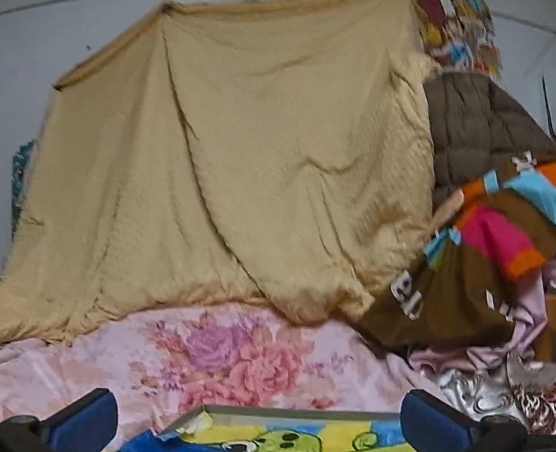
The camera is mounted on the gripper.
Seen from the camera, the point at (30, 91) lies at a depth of 53.9 inches.
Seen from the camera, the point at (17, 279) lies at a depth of 38.9 inches.
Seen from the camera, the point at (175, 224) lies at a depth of 43.2 inches.
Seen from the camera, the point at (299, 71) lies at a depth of 53.9 inches.
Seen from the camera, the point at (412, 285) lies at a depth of 33.0 inches.
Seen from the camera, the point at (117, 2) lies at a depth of 56.0 inches.
